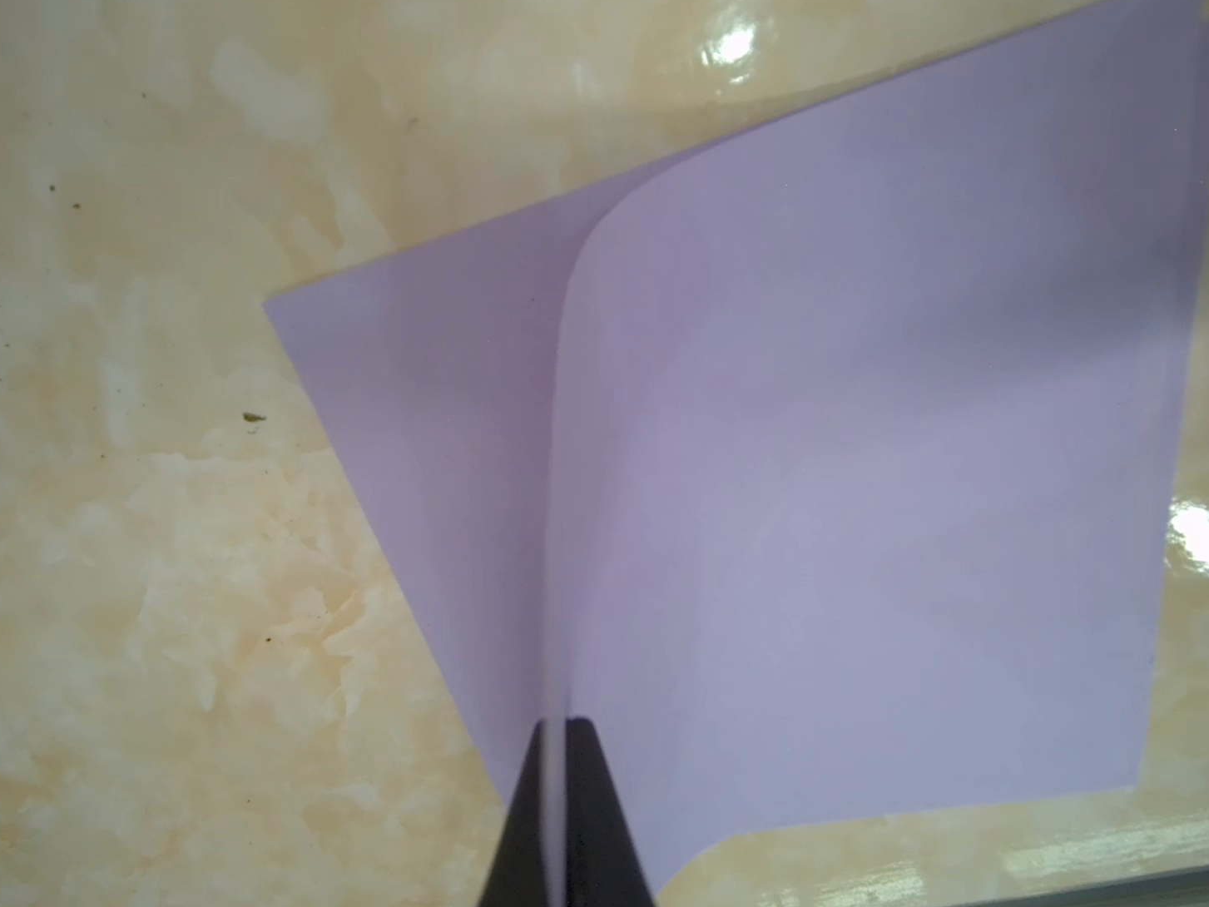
Side to side, the width of the purple sheet is about 201 mm.
